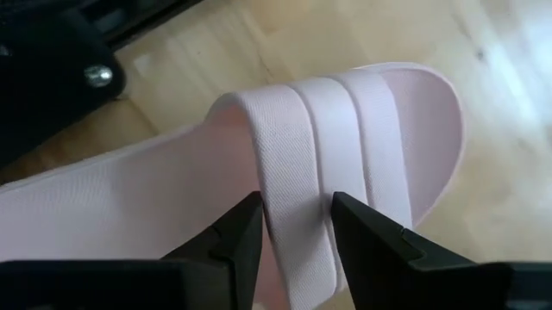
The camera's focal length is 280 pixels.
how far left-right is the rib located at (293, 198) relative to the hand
left: 0.4 cm

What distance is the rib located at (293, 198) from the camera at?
10.4 cm

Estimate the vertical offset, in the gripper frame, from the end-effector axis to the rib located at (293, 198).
up: 0.5 cm

